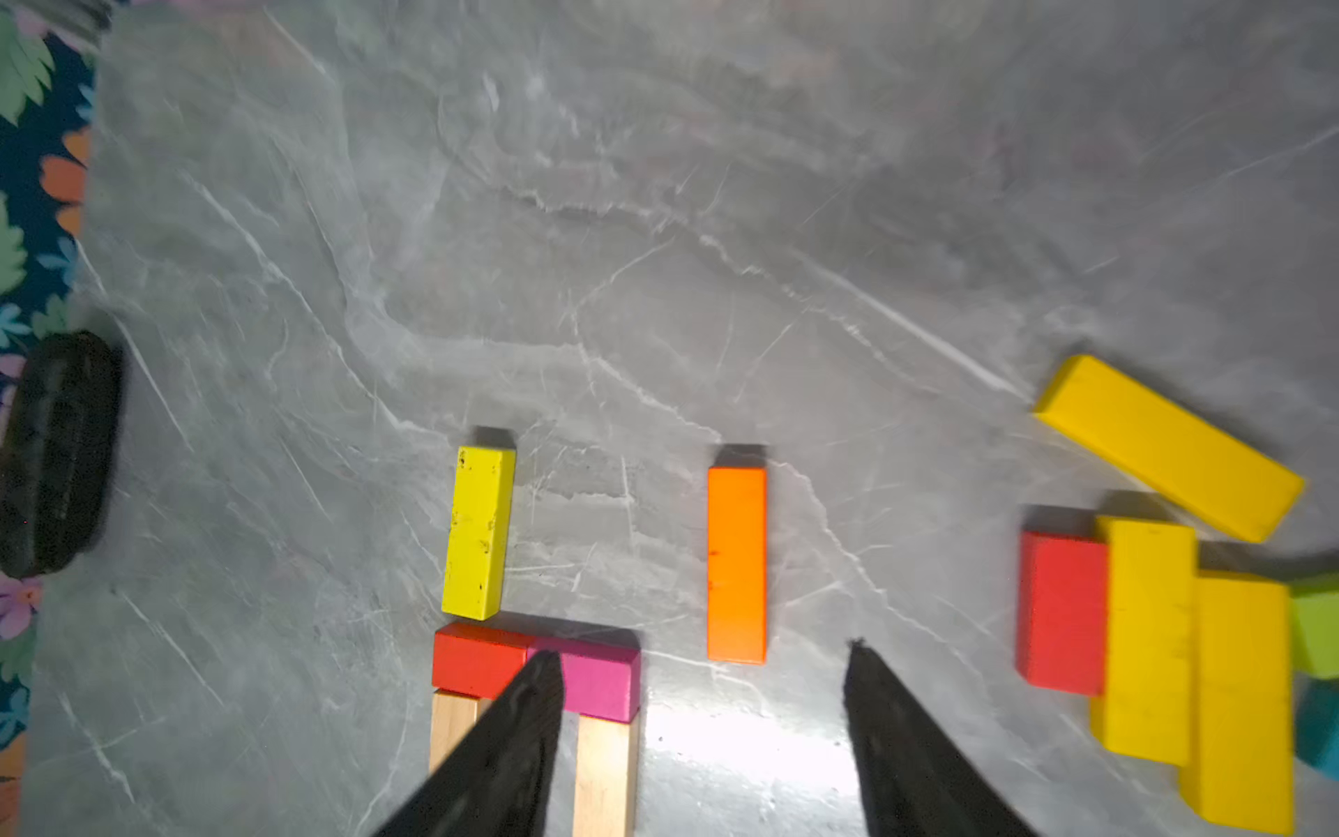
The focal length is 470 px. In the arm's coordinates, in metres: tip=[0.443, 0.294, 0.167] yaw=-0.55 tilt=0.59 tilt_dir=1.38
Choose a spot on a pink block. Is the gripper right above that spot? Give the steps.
Pink block: at (597, 677)
Spot straight below the gripper: (750, 549)
Error right in the image: about -0.079 m
Error up in the image: about -0.066 m
Image right, in the arm's axes = (cos(yaw), sin(yaw)) = (cos(-0.55), sin(-0.55)) = (0.853, -0.523)
Image up, in the arm's axes = (-sin(yaw), cos(yaw)) = (0.523, 0.853)
Move = error right * image right + error up * image up = -0.079 * (0.853, -0.523) + (-0.066) * (0.523, 0.853) = (-0.102, -0.015) m
Target = tip + move = (0.443, 0.294) + (-0.102, -0.015) = (0.341, 0.279) m
Length of the move = sqrt((-0.102)^2 + (-0.015)^2) = 0.103 m
Lined up (within 0.02 m)? 0.103 >= 0.02, so no
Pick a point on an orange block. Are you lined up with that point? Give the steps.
Orange block: at (736, 566)
Spot straight below the gripper: (750, 549)
Error right in the image: about -0.006 m
Error up in the image: about -0.009 m
Image right, in the arm's axes = (cos(yaw), sin(yaw)) = (cos(-0.55), sin(-0.55)) = (0.853, -0.523)
Image up, in the arm's axes = (-sin(yaw), cos(yaw)) = (0.523, 0.853)
Move = error right * image right + error up * image up = -0.006 * (0.853, -0.523) + (-0.009) * (0.523, 0.853) = (-0.010, -0.005) m
Target = tip + move = (0.443, 0.294) + (-0.010, -0.005) = (0.433, 0.289) m
Length of the move = sqrt((-0.010)^2 + (-0.005)^2) = 0.011 m
Lined up (within 0.02 m)? 0.011 < 0.02, so yes
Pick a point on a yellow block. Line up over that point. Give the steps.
Yellow block: at (478, 533)
Spot straight below the gripper: (750, 549)
Error right in the image: about -0.151 m
Error up in the image: about 0.000 m
Image right, in the arm's axes = (cos(yaw), sin(yaw)) = (cos(-0.55), sin(-0.55)) = (0.853, -0.523)
Image up, in the arm's axes = (-sin(yaw), cos(yaw)) = (0.523, 0.853)
Move = error right * image right + error up * image up = -0.151 * (0.853, -0.523) + 0.000 * (0.523, 0.853) = (-0.129, 0.079) m
Target = tip + move = (0.443, 0.294) + (-0.129, 0.079) = (0.314, 0.373) m
Length of the move = sqrt((-0.129)^2 + 0.079^2) = 0.151 m
Lined up already (within 0.02 m)? 0.151 >= 0.02, so no
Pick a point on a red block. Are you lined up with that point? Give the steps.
Red block: at (478, 660)
Spot straight below the gripper: (750, 549)
Error right in the image: about -0.149 m
Error up in the image: about -0.065 m
Image right, in the arm's axes = (cos(yaw), sin(yaw)) = (cos(-0.55), sin(-0.55)) = (0.853, -0.523)
Image up, in the arm's axes = (-sin(yaw), cos(yaw)) = (0.523, 0.853)
Move = error right * image right + error up * image up = -0.149 * (0.853, -0.523) + (-0.065) * (0.523, 0.853) = (-0.161, 0.022) m
Target = tip + move = (0.443, 0.294) + (-0.161, 0.022) = (0.282, 0.316) m
Length of the move = sqrt((-0.161)^2 + 0.022^2) = 0.162 m
Lined up (within 0.02 m)? 0.162 >= 0.02, so no
